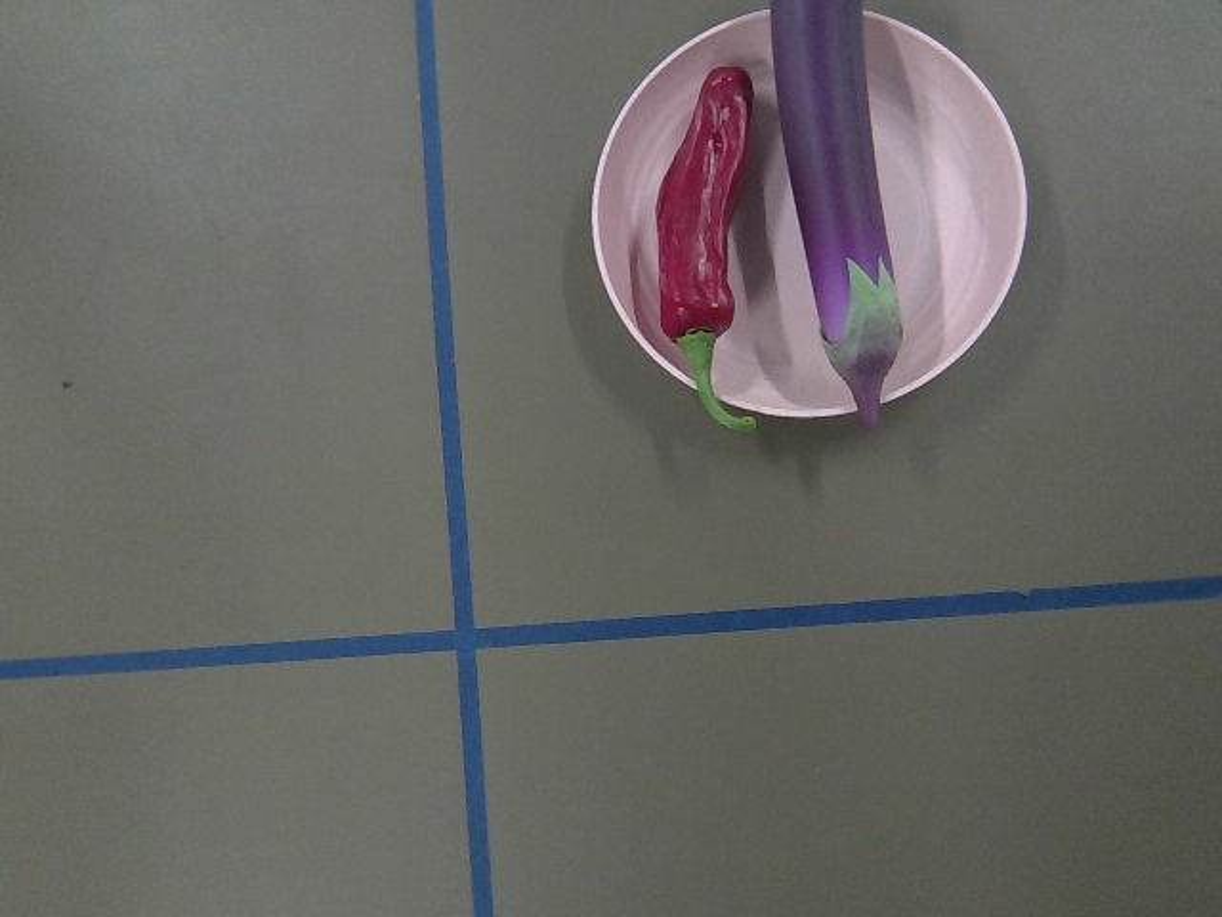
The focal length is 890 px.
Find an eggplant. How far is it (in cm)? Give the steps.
Pixel: (816, 33)
Opposite edges: (799, 217), (880, 206)
Size in pixels = sqrt((880 - 799)^2 + (217 - 206)^2) = 82 px
Actual size: about 3.5 cm
Depth = focal length * actual size / size in pixels = 890 * 3.5 / 82 = 38.0 cm
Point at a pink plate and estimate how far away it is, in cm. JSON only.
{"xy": [951, 182], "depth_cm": 42.8}
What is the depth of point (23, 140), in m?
0.512
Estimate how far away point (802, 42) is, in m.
0.390
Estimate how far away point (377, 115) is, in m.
0.482
